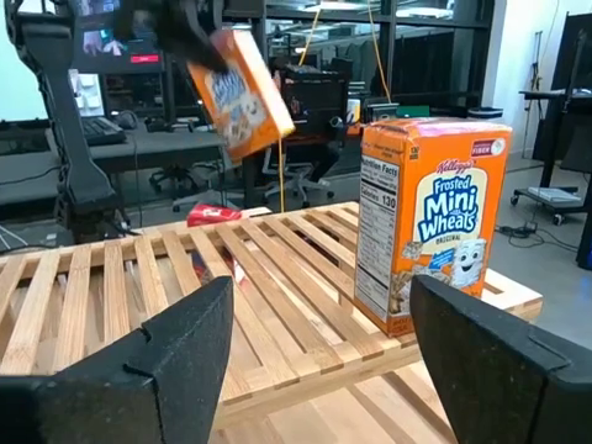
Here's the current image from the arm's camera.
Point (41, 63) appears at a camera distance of 587 mm.
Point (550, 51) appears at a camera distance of 4220 mm.
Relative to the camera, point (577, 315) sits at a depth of 1966 mm.
